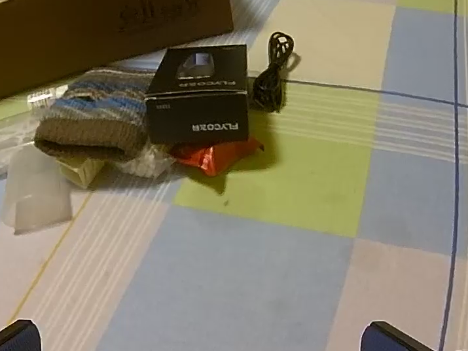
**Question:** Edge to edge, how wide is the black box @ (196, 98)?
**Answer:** Just about 7.9cm.

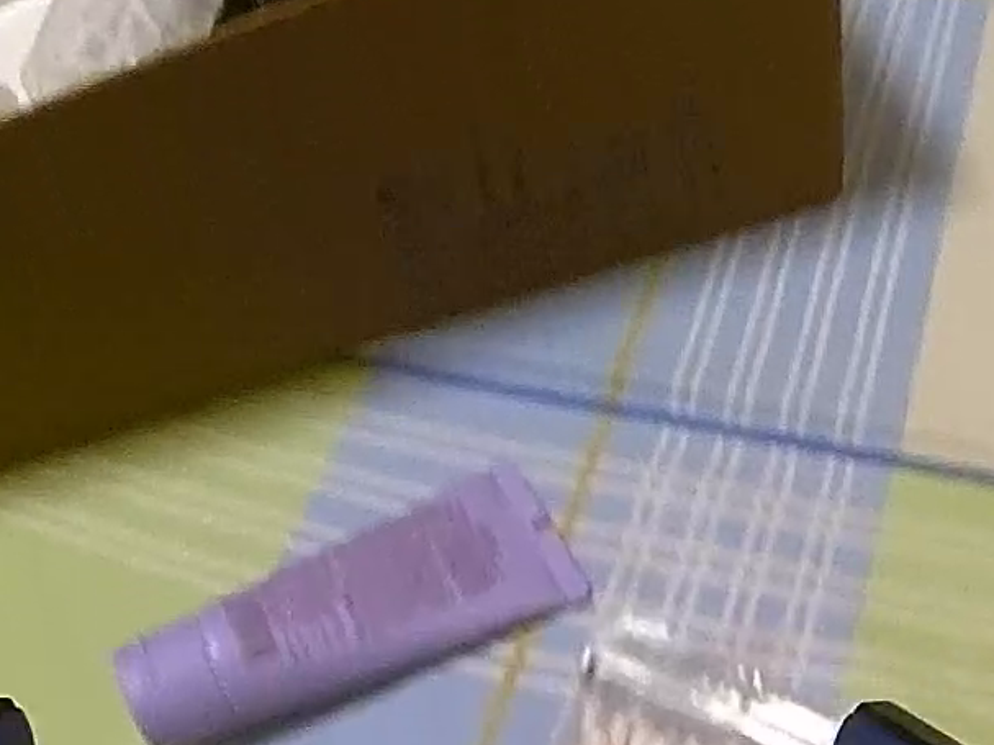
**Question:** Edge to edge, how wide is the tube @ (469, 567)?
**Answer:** Just about 3.5cm.

